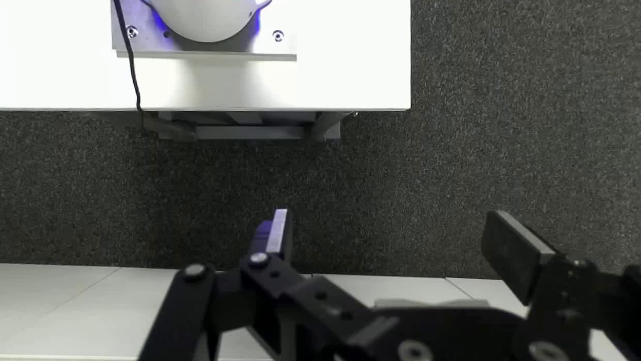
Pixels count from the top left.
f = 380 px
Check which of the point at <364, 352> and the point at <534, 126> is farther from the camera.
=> The point at <534, 126>.
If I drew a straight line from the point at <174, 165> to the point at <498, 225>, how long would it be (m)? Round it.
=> Approx. 1.4 m.
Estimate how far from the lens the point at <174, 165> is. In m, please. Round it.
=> Approx. 1.4 m.
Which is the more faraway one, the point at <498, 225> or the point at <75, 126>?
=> The point at <75, 126>.
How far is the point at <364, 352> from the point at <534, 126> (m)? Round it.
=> Approx. 1.4 m.
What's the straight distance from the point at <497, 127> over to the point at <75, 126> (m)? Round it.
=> Approx. 1.5 m.
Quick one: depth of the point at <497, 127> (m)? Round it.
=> Approx. 1.3 m.
